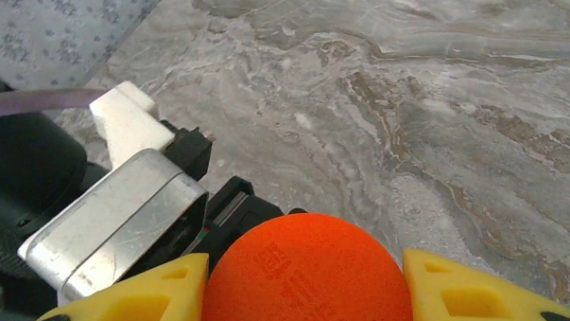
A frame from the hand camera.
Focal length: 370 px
To approach the orange cap at pixel (306, 288) from the side facing the marble, do I come in from the left or right, in the camera view?

right

Pushing the orange cap at pixel (306, 288) in a straight line until it touches the marble: which way does the orange cap at pixel (306, 288) travel in the camera's view, left or right?

right

Suppose a radar at the camera lens pinged once. Would the echo off the orange cap at pixel (306, 288) arrive before the echo off the marble?

yes

Suppose the lens is sharp at the distance of the orange cap at pixel (306, 288). Is the marble blurry from being in front of the focus or behind the focus?

behind the focus

Scanning the photo from top to bottom, which of the marble or the orange cap at pixel (306, 288) would you reach last?

the orange cap

